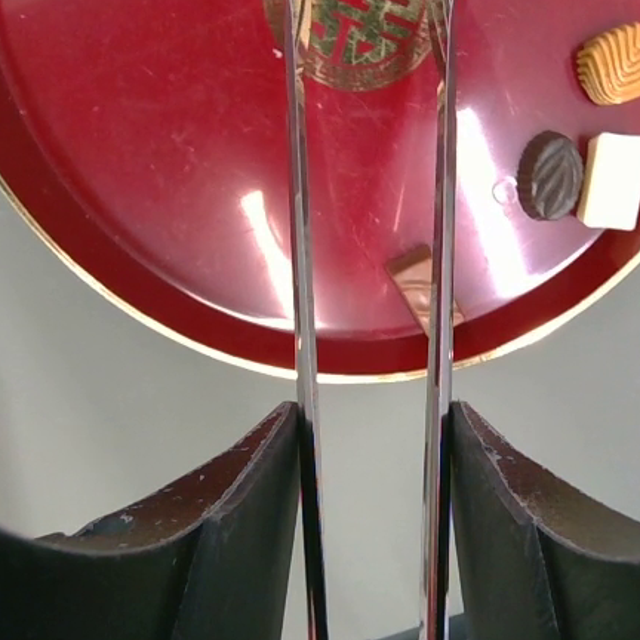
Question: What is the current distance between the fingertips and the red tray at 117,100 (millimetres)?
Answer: The fingertips are 171 millimetres from the red tray at 117,100.

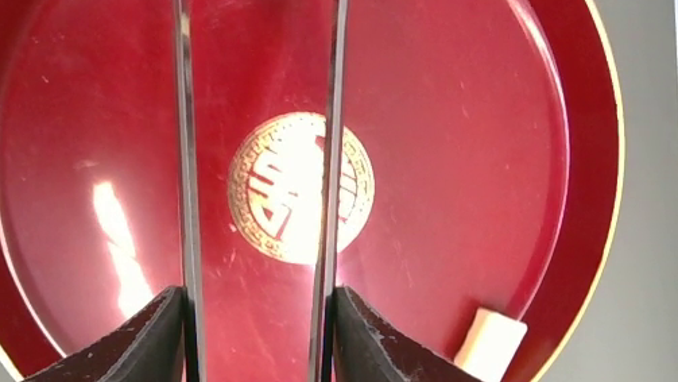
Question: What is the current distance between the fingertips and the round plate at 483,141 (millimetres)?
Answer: The fingertips are 169 millimetres from the round plate at 483,141.

